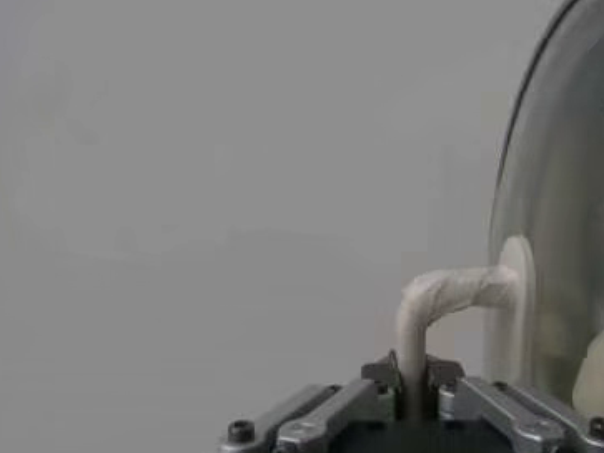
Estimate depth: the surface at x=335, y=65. roughly 19.3 inches
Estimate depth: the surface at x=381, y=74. roughly 19.2 inches
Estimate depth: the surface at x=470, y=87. roughly 18.9 inches
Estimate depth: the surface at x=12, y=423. roughly 20.2 inches
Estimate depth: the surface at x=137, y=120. roughly 19.9 inches
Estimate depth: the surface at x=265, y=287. roughly 19.7 inches
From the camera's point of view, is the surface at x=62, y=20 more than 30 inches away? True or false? false
